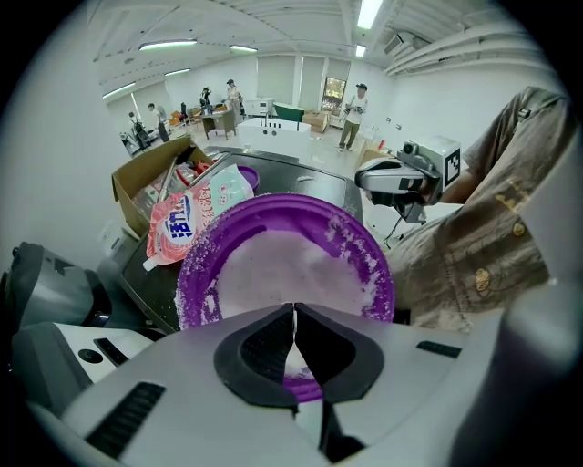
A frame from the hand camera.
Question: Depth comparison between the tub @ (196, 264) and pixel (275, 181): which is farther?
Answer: The more distant is pixel (275, 181).

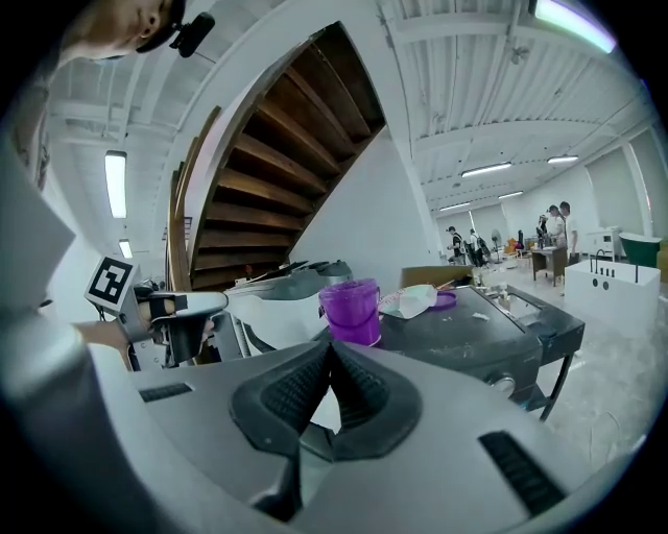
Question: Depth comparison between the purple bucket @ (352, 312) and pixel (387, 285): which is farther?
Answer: The more distant is pixel (387, 285).

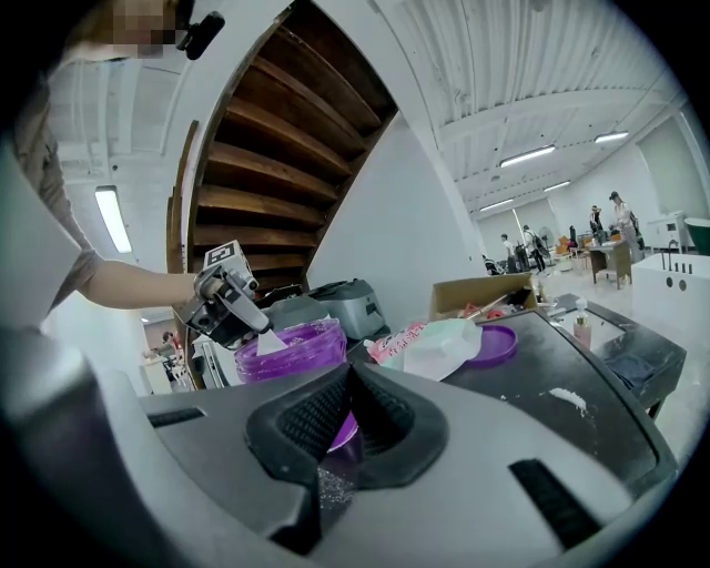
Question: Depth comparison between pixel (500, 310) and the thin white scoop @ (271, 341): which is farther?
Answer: The more distant is pixel (500, 310).

